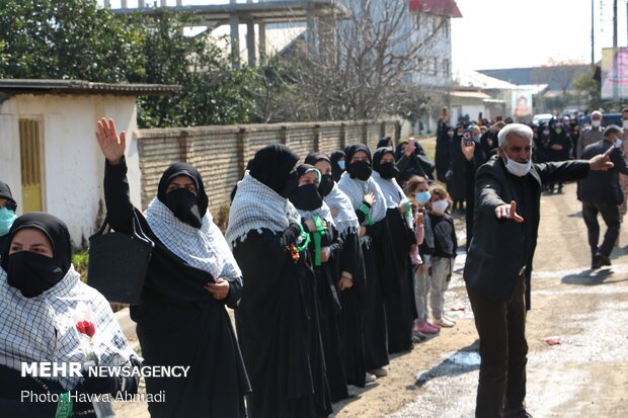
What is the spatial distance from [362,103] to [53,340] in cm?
2200

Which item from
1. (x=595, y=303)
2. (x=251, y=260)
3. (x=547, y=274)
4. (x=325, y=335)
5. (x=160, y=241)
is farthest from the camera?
(x=547, y=274)

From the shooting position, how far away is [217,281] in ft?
16.8

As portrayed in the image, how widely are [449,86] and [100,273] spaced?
33357 mm

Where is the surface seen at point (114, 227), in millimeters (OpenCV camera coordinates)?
(-941, 86, 4668)

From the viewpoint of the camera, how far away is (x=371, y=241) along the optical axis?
8492mm

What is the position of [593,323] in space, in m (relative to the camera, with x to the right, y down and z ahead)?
(2.74, 1.12, 9.69)

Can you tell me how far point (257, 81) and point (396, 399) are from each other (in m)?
18.3

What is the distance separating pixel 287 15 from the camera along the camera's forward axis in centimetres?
3117

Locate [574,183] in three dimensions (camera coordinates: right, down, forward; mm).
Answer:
(6853, -665, 25953)

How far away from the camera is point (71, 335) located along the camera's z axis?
12.4 feet

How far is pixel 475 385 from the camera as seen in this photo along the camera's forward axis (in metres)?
7.64

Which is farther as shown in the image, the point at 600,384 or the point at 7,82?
the point at 7,82

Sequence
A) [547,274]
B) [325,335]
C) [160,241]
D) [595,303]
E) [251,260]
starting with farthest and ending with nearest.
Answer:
[547,274] → [595,303] → [325,335] → [251,260] → [160,241]

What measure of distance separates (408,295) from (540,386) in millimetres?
1836

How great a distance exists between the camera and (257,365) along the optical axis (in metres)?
6.19

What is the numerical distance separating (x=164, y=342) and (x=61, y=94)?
7.91 meters

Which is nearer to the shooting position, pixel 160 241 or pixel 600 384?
pixel 160 241

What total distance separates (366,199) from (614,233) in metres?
5.45

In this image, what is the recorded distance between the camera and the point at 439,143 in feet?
68.1

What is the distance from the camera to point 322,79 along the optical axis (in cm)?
2478

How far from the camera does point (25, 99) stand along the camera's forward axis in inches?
468

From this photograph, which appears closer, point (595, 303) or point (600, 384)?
point (600, 384)
